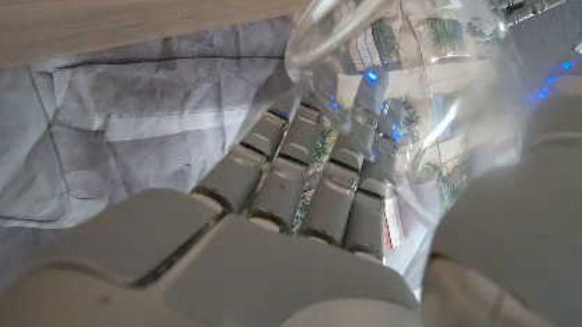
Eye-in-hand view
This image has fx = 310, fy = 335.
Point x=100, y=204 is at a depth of 54.4 centimetres.
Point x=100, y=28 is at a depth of 44.9 centimetres.
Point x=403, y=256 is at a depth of 79.0 centimetres.
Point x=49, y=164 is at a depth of 52.4 centimetres.
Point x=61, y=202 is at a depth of 52.7 centimetres.
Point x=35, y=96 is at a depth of 51.5 centimetres.
